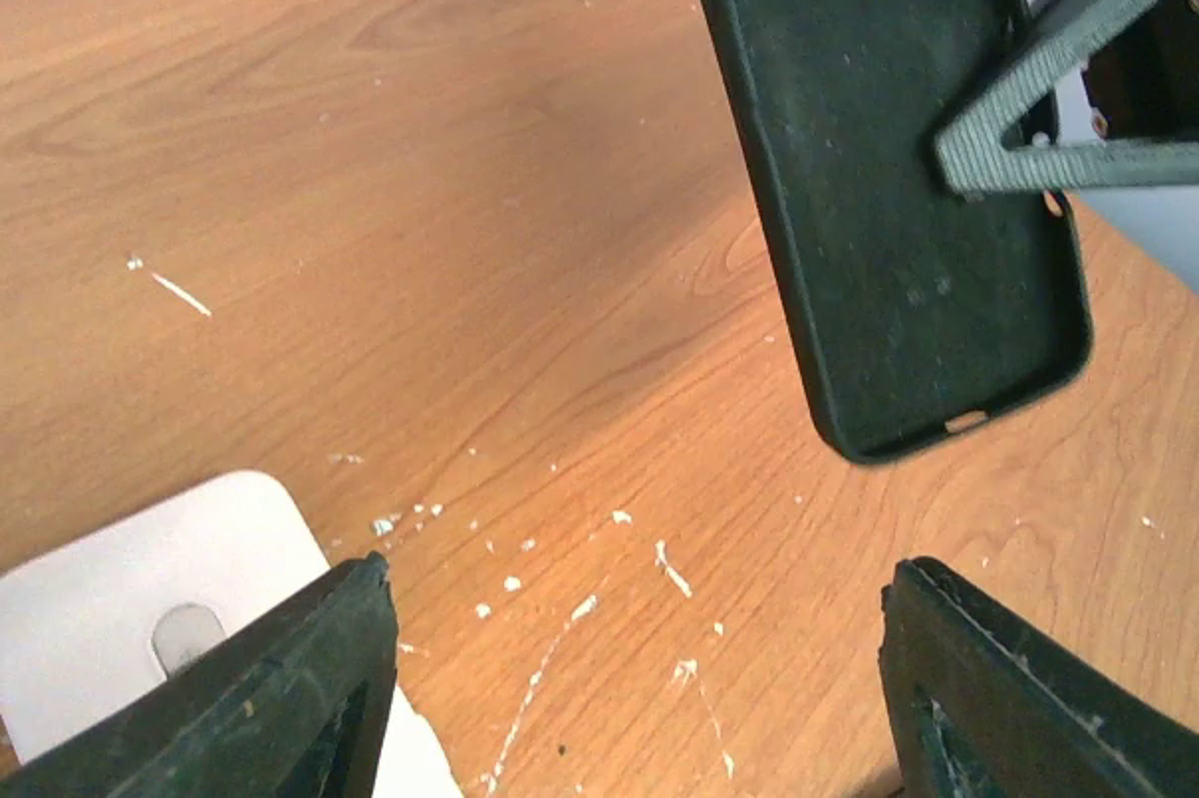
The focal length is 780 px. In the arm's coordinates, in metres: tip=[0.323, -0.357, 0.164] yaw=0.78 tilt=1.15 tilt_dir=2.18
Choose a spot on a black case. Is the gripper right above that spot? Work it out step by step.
Black case: at (933, 302)
Where the gripper would land: (440, 786)
Gap right in the picture: about 0.080 m
Gap up in the picture: about 0.088 m
Picture right, in the arm's axes = (cos(yaw), sin(yaw)) = (cos(0.78), sin(0.78)) = (0.711, 0.703)
Picture up, in the arm's axes = (-sin(yaw), cos(yaw)) = (-0.703, 0.711)
Move = gap right * picture right + gap up * picture up = 0.080 * (0.711, 0.703) + 0.088 * (-0.703, 0.711) = (-0.005, 0.119) m
Goal = tip + move = (0.323, -0.357) + (-0.005, 0.119) = (0.318, -0.238) m
Distance to move = sqrt((-0.005)^2 + 0.119^2) = 0.119 m
Lined up (within 0.02 m)? 0.119 >= 0.02, so no
